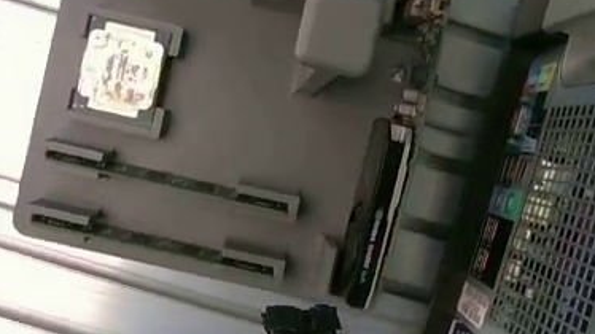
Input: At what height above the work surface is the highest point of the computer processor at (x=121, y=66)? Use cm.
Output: 2.3
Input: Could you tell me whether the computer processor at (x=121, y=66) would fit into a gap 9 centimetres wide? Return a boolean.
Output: true
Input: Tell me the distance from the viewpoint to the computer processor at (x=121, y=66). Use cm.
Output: 34.9
